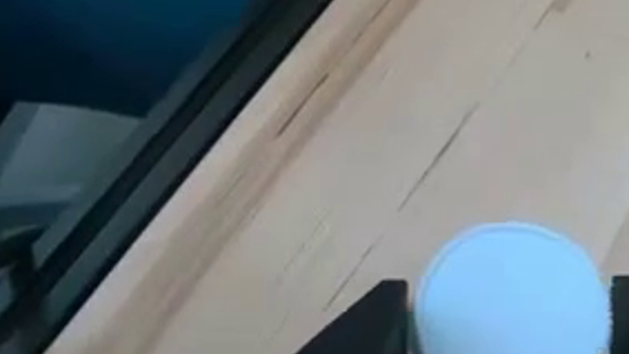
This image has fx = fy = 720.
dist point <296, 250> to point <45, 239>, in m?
0.062 m
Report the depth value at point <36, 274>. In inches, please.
7.1 in
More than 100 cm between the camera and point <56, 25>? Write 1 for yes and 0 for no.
0
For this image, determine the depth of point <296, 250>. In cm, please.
17.1 cm
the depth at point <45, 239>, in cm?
18.4 cm
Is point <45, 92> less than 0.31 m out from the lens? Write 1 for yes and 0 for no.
0
